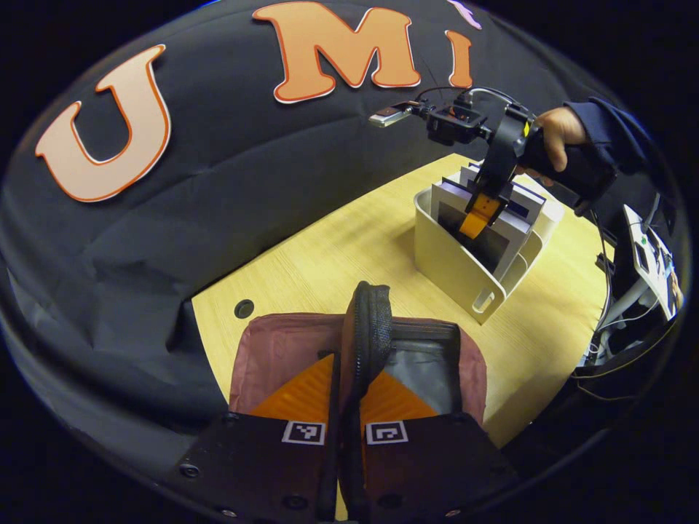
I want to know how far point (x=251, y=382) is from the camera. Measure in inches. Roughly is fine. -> 12
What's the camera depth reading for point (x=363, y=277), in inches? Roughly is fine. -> 21
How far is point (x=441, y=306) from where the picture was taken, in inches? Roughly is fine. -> 17
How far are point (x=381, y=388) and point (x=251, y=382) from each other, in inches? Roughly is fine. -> 12
